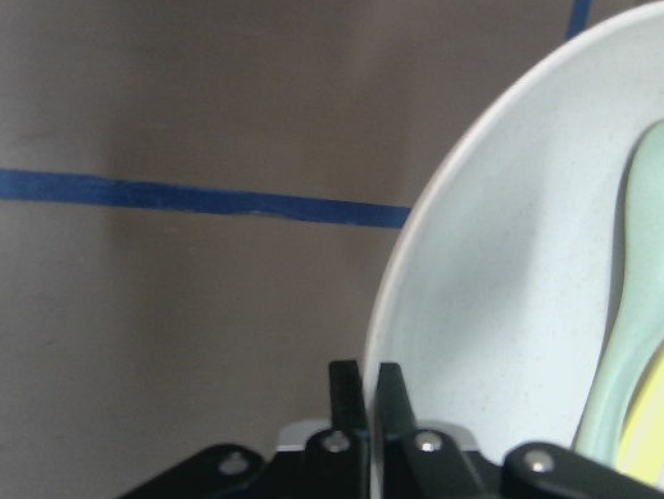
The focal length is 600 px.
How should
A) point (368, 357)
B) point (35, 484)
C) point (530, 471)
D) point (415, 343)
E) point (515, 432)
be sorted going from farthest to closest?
point (35, 484)
point (515, 432)
point (415, 343)
point (368, 357)
point (530, 471)

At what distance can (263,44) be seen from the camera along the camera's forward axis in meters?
0.23

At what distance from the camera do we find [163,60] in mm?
215

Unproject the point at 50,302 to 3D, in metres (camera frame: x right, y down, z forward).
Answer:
(-0.105, 0.020, 0.221)

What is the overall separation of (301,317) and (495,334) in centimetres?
10.5

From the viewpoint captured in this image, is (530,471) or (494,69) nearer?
(530,471)

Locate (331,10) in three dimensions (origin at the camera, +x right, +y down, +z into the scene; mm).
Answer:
(0, -93, 234)

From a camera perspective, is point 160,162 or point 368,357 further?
point 160,162

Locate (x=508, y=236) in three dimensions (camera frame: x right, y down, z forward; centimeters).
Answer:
(4.9, -0.4, 16.8)

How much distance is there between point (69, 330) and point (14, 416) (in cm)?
4.0

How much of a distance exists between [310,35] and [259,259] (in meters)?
0.09

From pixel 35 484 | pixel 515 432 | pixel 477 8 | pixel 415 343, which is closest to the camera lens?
pixel 415 343

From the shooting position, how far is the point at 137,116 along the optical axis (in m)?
0.22

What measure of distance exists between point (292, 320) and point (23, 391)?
109mm

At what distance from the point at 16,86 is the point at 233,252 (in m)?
0.10

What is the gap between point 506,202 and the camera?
163mm

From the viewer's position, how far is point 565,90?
0.503 feet

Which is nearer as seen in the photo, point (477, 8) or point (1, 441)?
point (1, 441)

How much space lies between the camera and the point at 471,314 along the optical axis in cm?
17.3

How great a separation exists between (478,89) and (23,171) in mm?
188

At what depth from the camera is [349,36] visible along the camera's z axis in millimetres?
239

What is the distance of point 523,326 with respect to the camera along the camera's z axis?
183 millimetres

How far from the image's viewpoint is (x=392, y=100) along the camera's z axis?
0.25m
